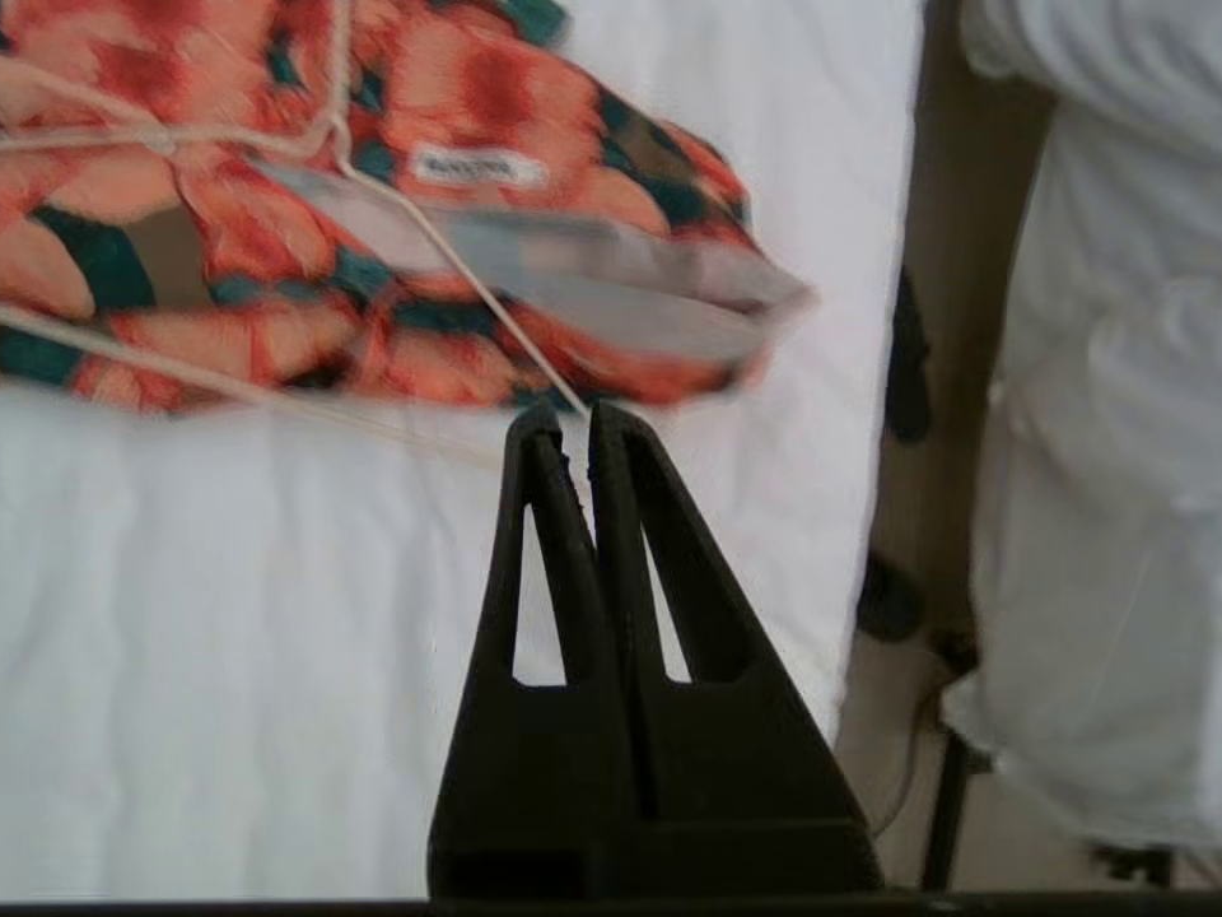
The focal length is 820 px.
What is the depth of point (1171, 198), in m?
0.77
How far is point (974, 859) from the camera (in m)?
1.45
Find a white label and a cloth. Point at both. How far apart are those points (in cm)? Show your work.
White label: at (447, 167), depth ≈ 36.1 cm
Cloth: at (209, 250), depth ≈ 31.7 cm
Gap in the image plane ≈ 10.1 cm
Depth gap = 36.1 - 31.7 = 4.4 cm
Straight-line distance = sqrt(gap in the image plane^2 + depth gap^2) = sqrt(10.1^2 + 4.4^2) = 11.0 cm
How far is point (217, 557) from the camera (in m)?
0.37
